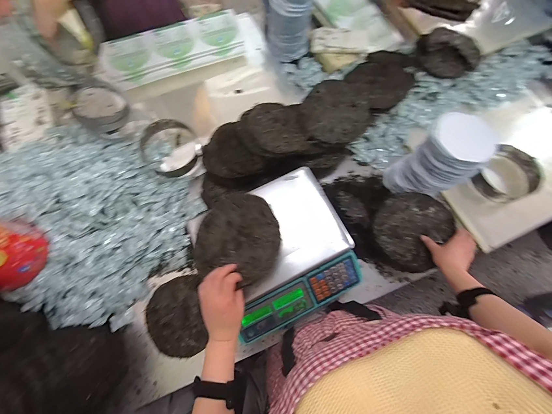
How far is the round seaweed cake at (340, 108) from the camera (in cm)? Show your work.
Edges: (299, 112), (371, 112)
True size: about 21.4 cm
Apparent size = 371 - 299 = 72 px
Focal length: about 240 px
Depth = focal length * true size / apparent size = 240 * 21.4 / 72 = 71.3 cm
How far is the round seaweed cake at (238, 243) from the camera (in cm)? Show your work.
Edges: (238, 192), (238, 287)
True size: about 19.4 cm
Apparent size = 287 - 192 = 95 px
Depth = focal length * true size / apparent size = 240 * 19.4 / 95 = 49.0 cm
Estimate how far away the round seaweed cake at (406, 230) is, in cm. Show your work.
Edges: (371, 230), (455, 230)
True size: about 22.3 cm
Apparent size = 455 - 371 = 84 px
Depth = focal length * true size / apparent size = 240 * 22.3 / 84 = 63.7 cm
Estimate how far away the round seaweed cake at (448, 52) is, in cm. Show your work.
Edges: (415, 52), (480, 52)
True size: about 22.2 cm
Apparent size = 480 - 415 = 65 px
Depth = focal length * true size / apparent size = 240 * 22.2 / 65 = 82.0 cm
